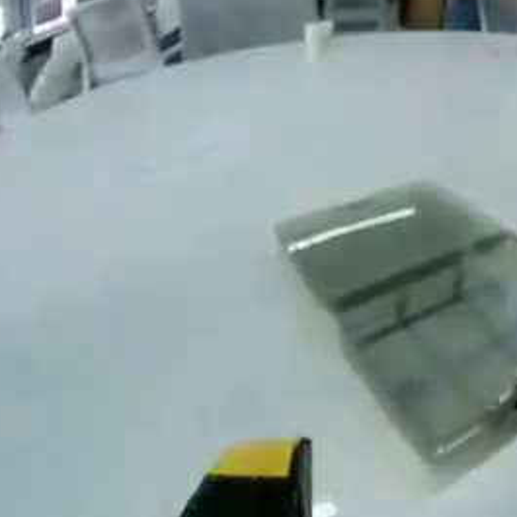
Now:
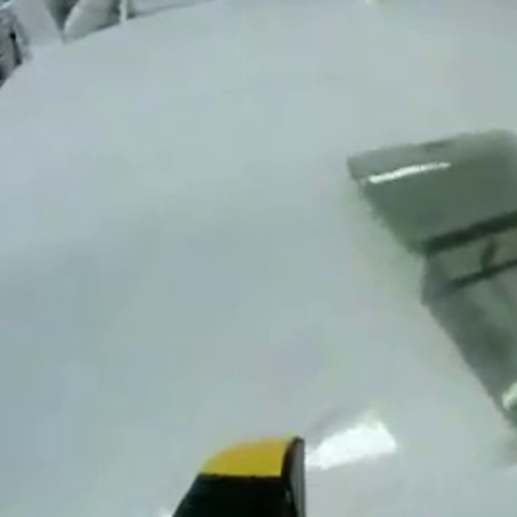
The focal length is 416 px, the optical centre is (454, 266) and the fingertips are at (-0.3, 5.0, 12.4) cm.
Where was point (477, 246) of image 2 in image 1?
[386, 300]
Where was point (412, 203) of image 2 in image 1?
[330, 264]
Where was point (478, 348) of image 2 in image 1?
[395, 395]
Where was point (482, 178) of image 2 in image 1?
[395, 233]
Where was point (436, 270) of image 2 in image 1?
[348, 326]
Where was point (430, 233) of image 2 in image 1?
[347, 290]
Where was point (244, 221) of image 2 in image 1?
[188, 289]
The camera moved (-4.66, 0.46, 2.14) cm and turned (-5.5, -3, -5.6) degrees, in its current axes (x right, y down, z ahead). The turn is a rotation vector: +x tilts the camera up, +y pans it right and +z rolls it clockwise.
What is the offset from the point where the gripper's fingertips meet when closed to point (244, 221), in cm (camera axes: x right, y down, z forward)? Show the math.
Same point in image 1: (188, 289)
Lens distortion: too large to triangulate
Depth by eye: about 28.9 cm
Right of the camera: about -16.0 cm
Down from the camera: about -3.5 cm
From the fingertips = (right, down, depth) - fingertips = (-16.0, -3.5, 28.9) - (-0.3, 5.0, 12.4) = (-15.7, -8.5, 16.5) cm
Between the fingers? no
